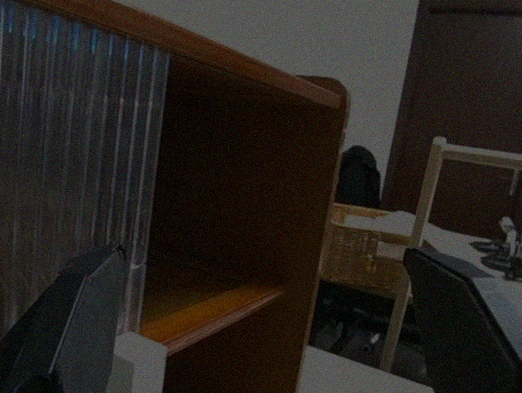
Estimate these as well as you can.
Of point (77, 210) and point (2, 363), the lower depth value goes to point (2, 363).
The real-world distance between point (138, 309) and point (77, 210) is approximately 7 cm.
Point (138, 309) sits 25 cm from the camera.
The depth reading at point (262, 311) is 43 cm.
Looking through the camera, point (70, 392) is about 7 cm away.
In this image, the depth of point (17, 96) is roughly 18 cm.
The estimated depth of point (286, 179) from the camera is 42 cm.
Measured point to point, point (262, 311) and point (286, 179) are 12 cm apart.
